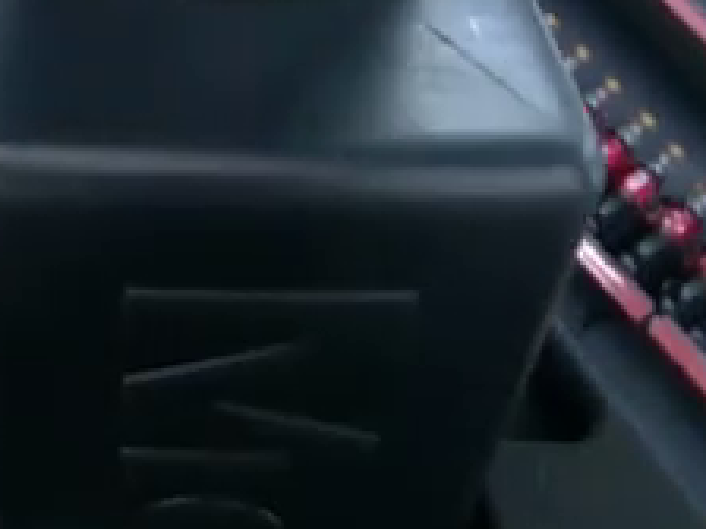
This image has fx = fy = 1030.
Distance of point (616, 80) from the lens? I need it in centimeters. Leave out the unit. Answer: 182.7
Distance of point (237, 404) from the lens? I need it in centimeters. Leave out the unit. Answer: 6.3
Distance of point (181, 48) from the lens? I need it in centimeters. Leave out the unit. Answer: 5.6
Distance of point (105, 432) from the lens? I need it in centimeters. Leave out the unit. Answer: 6.3
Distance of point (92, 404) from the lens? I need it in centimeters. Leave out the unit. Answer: 6.1
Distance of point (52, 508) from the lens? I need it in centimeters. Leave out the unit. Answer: 6.7
